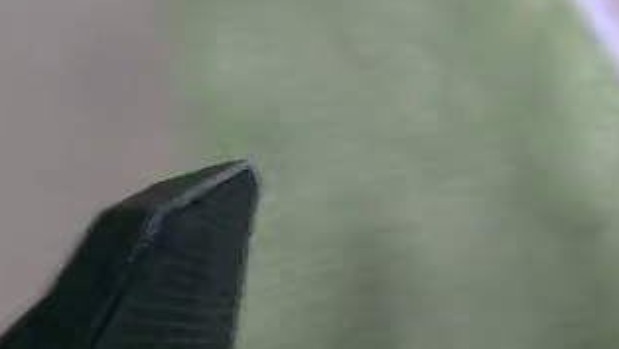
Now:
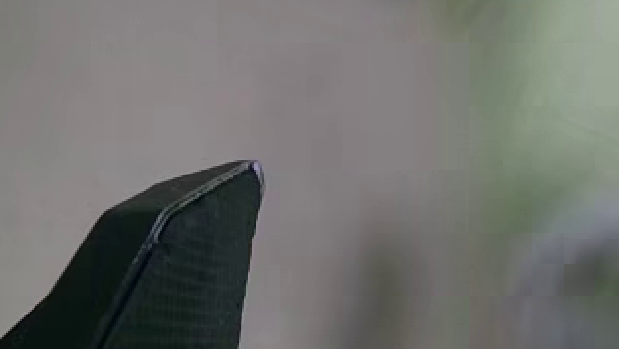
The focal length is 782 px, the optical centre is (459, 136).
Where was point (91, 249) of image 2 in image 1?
on the gripper
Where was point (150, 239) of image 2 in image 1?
on the gripper
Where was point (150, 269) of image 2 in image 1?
on the gripper
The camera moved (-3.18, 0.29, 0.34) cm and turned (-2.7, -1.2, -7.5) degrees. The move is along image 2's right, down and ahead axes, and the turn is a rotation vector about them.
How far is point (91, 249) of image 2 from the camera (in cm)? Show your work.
In image 1: it moves with the camera, so can't triangulate
Estimated depth ≈ 7.0 cm
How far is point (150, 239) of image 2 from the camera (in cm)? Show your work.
In image 1: it moves with the camera, so can't triangulate
Estimated depth ≈ 7.1 cm
